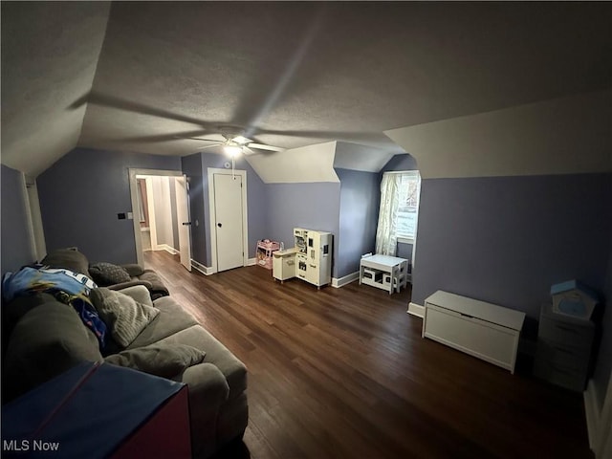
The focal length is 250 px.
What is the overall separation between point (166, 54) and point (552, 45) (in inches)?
73.9

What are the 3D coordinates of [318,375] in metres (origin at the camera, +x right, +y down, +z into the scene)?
(0.11, 1.29, 2.20)

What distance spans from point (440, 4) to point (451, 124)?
1.58 meters

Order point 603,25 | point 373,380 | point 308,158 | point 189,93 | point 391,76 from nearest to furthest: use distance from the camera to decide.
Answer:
point 603,25
point 391,76
point 189,93
point 373,380
point 308,158

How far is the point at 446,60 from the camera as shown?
1310mm

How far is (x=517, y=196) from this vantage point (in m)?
2.48

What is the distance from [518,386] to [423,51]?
8.76 feet

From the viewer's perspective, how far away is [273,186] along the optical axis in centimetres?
525

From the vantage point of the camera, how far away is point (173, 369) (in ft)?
4.58

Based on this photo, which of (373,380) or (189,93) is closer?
(189,93)

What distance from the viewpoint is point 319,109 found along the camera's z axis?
2.10 meters

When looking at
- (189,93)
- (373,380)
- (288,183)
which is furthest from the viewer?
(288,183)

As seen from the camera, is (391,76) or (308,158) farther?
(308,158)

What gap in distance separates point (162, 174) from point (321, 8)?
15.1 ft

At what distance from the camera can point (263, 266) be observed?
5.31 m

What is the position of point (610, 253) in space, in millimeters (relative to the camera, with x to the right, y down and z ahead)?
(2527, 202, 2055)

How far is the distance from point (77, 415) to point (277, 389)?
1565mm

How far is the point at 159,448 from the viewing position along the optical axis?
2.63 feet

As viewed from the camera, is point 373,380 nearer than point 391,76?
No

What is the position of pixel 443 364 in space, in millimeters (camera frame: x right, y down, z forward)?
(1300, 1281, 2346)

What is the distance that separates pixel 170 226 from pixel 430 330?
241 inches

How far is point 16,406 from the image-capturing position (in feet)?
2.50

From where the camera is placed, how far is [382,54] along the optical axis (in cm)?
128
